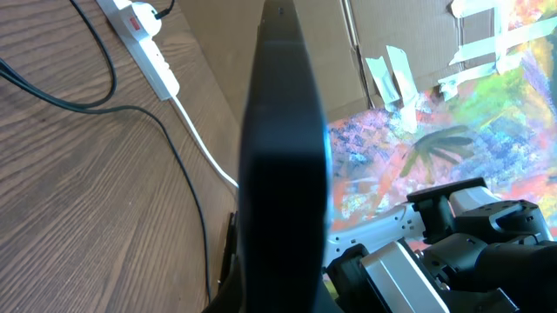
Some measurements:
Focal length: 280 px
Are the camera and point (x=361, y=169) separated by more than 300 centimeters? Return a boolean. False
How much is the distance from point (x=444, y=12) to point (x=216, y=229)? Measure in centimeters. Approx. 87 centimeters.
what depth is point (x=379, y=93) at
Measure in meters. Approx. 0.93 meters.
